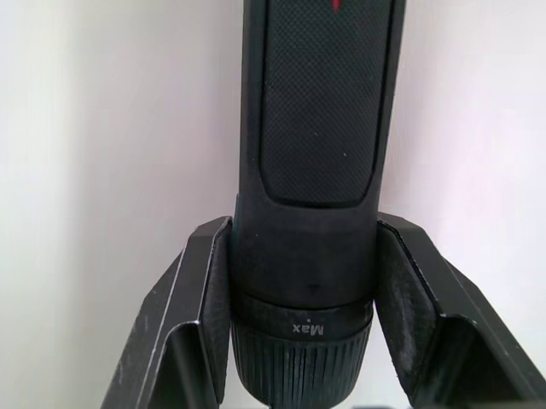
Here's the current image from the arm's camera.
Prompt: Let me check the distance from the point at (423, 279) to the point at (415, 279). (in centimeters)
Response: ~0.2 cm

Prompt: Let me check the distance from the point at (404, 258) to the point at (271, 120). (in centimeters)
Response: ~4.0 cm

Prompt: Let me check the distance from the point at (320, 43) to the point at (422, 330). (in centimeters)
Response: ~5.7 cm

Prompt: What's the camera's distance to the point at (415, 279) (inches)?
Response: It's roughly 2.6 in from the lens.

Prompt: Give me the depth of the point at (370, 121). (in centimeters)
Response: Estimated at 6.9 cm.

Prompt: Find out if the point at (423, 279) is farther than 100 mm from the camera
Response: nope

